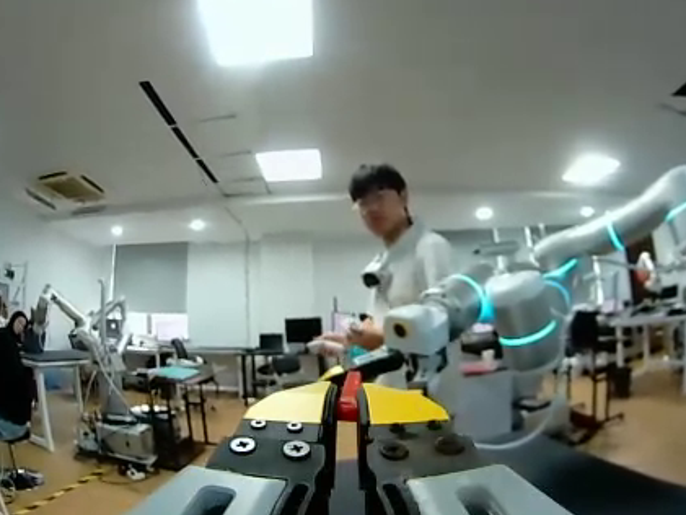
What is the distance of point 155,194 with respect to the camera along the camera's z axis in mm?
3600

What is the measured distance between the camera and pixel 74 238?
4419mm

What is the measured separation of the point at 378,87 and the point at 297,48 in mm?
716

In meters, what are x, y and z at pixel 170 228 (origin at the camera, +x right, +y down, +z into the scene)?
(-2.647, -0.405, 4.816)

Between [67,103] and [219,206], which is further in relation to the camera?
[219,206]

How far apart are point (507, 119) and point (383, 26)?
152.1cm

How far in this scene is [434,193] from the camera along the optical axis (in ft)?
13.328

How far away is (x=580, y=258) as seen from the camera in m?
0.743

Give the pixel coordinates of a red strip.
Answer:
[347, 396]

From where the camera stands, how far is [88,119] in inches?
80.07

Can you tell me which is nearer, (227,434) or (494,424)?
(494,424)

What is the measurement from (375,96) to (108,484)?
3.285m

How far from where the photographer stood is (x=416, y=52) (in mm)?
1844

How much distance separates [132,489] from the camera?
4.958 ft

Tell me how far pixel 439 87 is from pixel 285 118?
1177 millimetres

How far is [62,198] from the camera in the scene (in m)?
3.236

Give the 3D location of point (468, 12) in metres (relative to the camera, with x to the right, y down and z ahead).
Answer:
(0.697, -1.360, 1.475)

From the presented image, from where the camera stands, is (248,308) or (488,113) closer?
(488,113)
